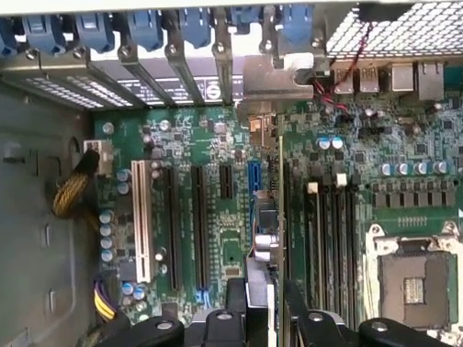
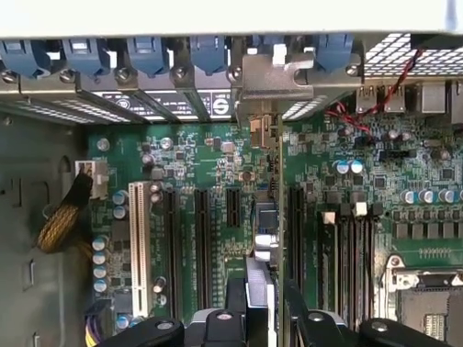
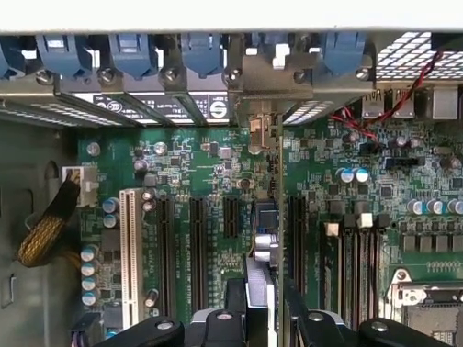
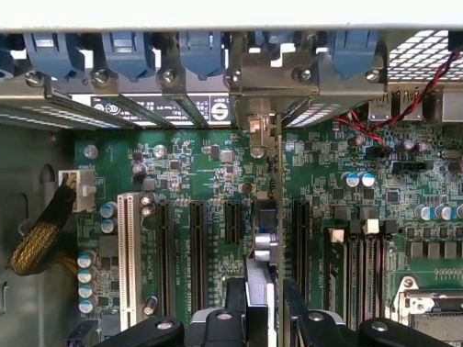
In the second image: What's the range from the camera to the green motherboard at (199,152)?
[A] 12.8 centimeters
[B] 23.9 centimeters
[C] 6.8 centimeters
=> B
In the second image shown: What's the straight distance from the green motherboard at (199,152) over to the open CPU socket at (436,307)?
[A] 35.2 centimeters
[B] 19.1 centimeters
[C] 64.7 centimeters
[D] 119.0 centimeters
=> B
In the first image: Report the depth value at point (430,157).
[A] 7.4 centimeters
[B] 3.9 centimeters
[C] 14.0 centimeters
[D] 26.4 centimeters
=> D
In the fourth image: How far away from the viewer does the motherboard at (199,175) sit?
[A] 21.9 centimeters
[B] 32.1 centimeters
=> A
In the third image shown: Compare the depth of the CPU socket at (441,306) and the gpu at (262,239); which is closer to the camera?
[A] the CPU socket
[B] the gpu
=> B
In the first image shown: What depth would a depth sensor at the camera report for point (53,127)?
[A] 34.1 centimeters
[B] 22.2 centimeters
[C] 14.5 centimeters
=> B
